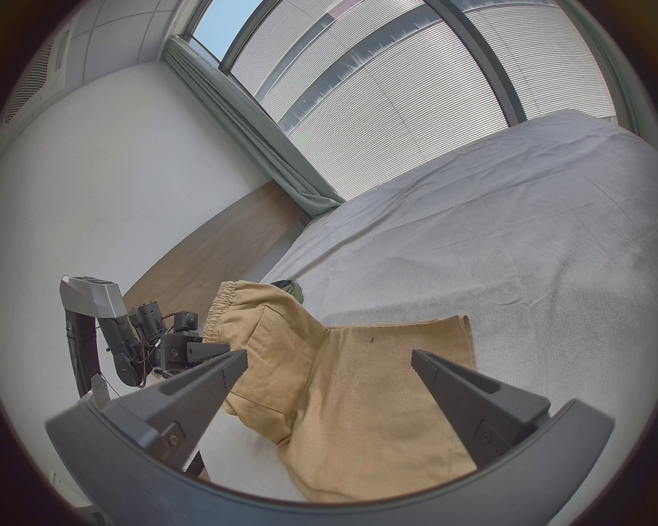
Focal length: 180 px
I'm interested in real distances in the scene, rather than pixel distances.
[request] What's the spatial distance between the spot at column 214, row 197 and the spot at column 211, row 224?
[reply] 21.1 centimeters.
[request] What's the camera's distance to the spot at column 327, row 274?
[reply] 54.4 centimeters.
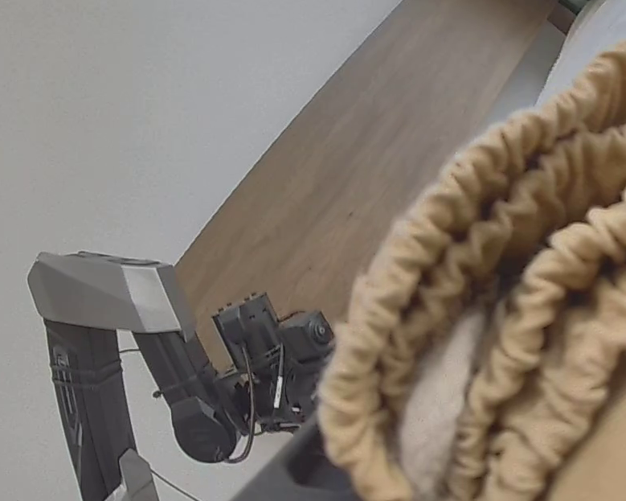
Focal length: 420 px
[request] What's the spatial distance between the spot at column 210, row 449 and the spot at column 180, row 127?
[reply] 82.2 centimeters.
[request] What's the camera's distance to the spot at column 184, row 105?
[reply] 105.5 centimeters.
